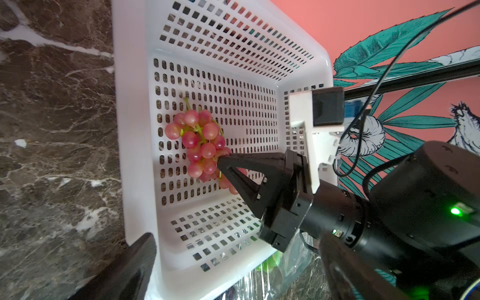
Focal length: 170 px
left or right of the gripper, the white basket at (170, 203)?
Left.

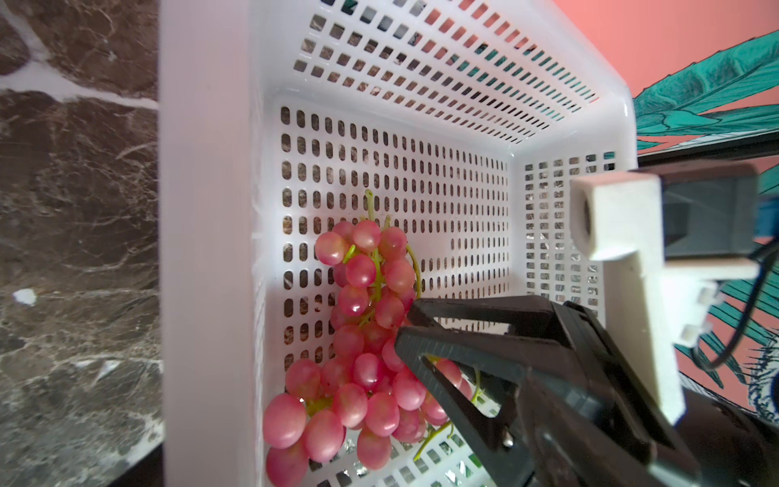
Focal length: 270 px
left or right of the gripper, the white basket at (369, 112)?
Left.

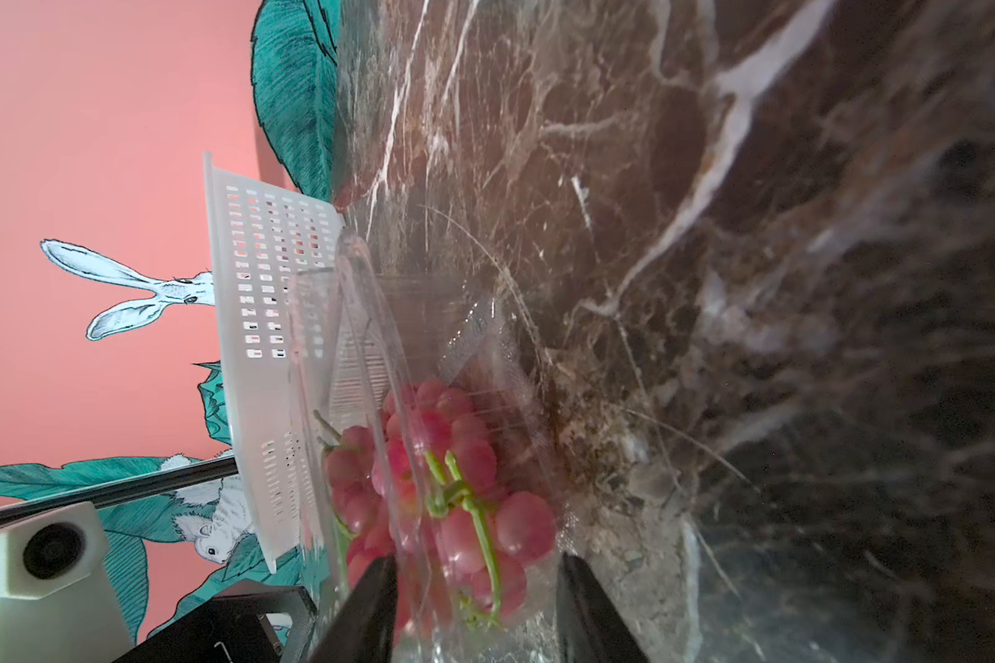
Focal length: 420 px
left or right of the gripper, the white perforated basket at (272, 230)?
Left.

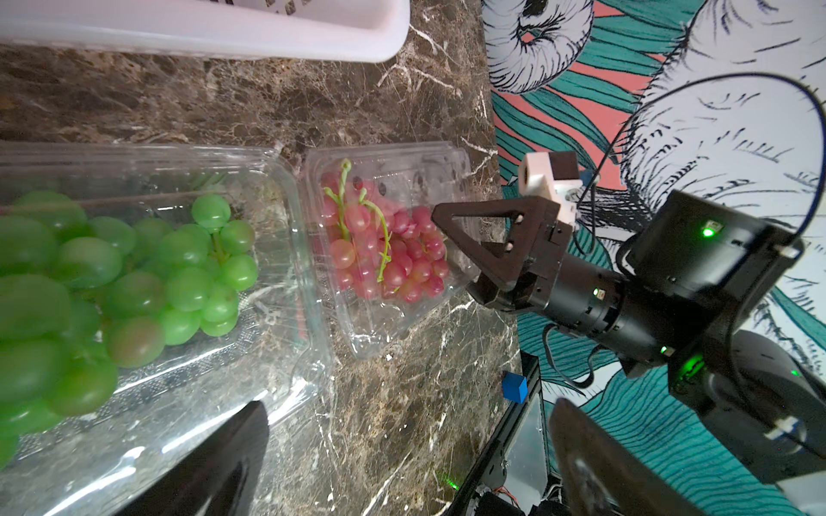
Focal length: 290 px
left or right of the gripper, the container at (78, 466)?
Left.

